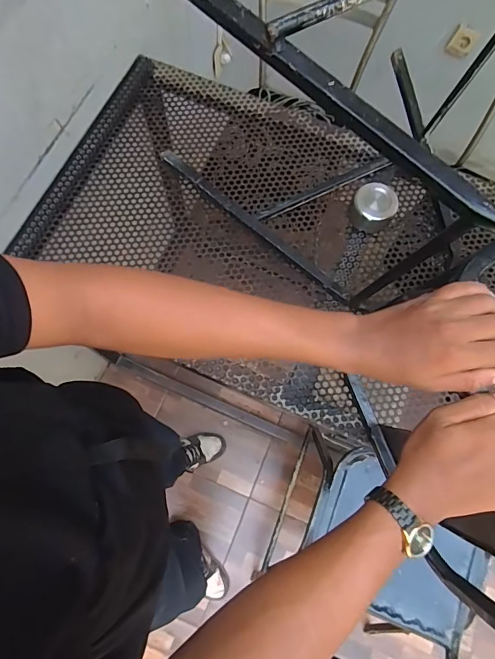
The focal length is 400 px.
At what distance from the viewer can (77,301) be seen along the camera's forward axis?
0.970 feet

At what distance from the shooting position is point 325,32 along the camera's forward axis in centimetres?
109.2

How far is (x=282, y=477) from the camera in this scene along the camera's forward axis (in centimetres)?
135.1

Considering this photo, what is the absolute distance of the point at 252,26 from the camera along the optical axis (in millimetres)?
384

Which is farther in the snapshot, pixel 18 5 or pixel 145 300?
pixel 18 5

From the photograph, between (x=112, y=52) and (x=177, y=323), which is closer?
(x=177, y=323)

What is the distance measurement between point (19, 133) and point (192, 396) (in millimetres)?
939

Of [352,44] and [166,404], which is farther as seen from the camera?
[166,404]

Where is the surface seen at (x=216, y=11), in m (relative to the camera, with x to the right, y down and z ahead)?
(-0.030, -0.306, 0.388)

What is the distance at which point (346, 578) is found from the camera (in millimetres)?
295

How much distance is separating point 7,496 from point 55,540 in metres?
0.071

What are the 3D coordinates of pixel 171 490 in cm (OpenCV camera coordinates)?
(-25.1, 53.3, 133.9)

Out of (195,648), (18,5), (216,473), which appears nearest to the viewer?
(195,648)

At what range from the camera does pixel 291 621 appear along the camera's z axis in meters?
0.275

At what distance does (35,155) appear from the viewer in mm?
723

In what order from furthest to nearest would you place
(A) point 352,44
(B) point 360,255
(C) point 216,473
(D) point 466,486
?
(C) point 216,473 → (A) point 352,44 → (B) point 360,255 → (D) point 466,486

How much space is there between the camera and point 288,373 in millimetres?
698

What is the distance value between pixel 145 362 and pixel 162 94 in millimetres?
824

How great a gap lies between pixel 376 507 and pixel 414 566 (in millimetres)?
713

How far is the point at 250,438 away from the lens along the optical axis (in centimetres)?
137.8

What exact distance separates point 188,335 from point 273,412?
3.609 feet

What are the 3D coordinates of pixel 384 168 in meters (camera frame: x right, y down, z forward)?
(0.282, -0.333, 0.833)

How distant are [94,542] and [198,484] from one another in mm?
1037
